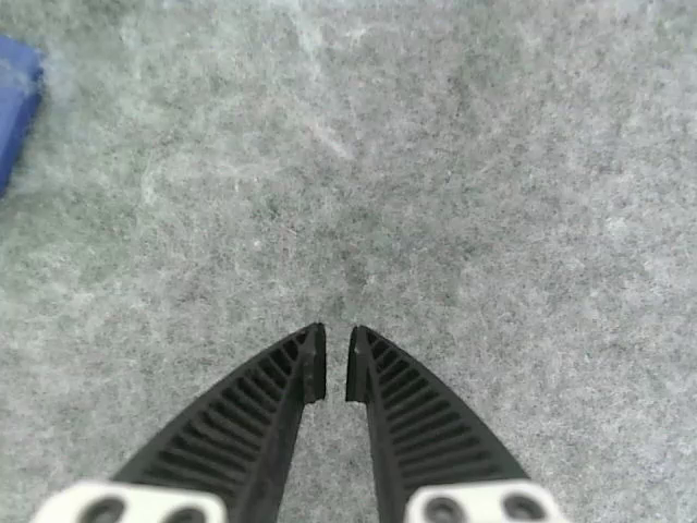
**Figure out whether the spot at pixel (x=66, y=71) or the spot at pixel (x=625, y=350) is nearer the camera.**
The spot at pixel (x=66, y=71).

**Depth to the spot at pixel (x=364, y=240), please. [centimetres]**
16.1 cm.

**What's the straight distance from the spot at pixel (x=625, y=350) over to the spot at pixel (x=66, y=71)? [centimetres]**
20.3 cm.

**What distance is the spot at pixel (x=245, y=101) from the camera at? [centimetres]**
15.5 cm.

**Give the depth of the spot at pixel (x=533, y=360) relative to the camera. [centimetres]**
16.9 cm.

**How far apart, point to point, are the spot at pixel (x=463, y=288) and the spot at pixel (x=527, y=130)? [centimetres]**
5.8 cm.

